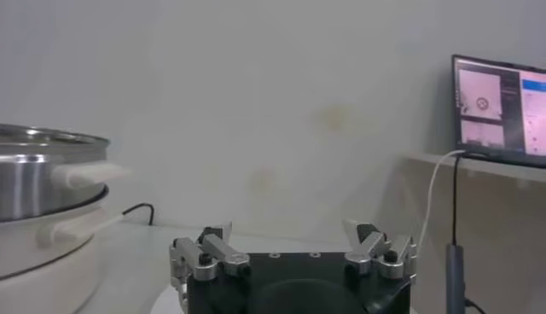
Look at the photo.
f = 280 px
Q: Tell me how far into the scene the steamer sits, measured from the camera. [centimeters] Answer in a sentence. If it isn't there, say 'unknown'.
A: The depth is 28.3 centimeters.
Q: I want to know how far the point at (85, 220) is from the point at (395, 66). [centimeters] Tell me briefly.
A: 69.1 centimeters or so.
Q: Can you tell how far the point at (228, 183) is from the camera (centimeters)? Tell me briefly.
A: Looks like 68.9 centimeters.
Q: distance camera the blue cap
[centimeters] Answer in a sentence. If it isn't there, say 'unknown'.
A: unknown
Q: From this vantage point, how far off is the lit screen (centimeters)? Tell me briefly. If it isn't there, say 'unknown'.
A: About 65.8 centimeters.
